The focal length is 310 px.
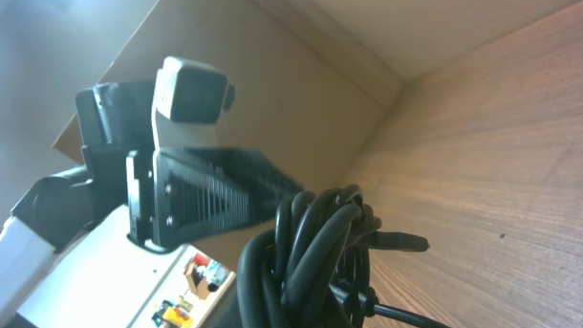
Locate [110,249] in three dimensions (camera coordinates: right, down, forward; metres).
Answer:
(-1.343, 0.631, 2.266)

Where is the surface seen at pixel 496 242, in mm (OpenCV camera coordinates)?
(224, 86, 339)

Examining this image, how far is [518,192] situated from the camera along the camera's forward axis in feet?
1.164

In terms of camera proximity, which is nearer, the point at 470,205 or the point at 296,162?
the point at 470,205

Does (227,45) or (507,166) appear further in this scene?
(227,45)

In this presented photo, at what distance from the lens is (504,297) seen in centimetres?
29.5

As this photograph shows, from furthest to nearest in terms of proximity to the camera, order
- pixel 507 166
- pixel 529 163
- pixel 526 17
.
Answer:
pixel 526 17
pixel 507 166
pixel 529 163

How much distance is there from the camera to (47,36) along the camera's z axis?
1.990 metres

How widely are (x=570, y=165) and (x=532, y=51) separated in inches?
10.80

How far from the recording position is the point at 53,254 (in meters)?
0.284

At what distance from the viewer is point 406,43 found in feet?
2.651

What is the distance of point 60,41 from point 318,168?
210.1cm

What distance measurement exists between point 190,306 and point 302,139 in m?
1.657

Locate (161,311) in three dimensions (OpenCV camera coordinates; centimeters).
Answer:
(-89.8, 102.1, 212.9)

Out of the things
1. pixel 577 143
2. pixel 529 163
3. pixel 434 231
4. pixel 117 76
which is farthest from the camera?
pixel 117 76

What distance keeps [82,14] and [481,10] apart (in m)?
2.367

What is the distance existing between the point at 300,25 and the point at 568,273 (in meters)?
0.849

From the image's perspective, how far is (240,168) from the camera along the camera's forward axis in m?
0.226

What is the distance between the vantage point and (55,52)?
1.993 m

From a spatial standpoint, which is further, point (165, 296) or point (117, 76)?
point (165, 296)

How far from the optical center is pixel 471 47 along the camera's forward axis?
69.0cm

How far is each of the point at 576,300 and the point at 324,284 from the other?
288 mm

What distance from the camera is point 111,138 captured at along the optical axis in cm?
27.3
